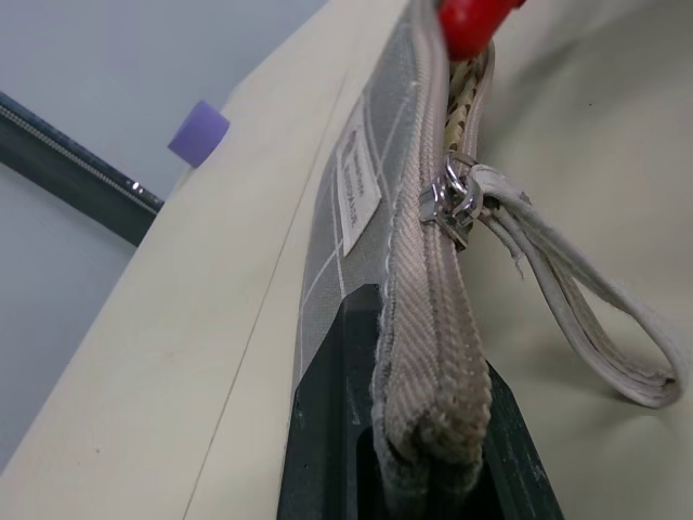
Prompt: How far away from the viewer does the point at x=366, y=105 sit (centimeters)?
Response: 14 cm

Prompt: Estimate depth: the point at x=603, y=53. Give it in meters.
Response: 0.17 m

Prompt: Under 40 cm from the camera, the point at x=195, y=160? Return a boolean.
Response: False

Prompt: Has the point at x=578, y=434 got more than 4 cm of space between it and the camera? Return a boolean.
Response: True

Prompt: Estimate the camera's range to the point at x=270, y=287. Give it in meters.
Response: 0.26 m

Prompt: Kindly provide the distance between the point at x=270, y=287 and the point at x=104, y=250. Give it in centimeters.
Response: 71 cm

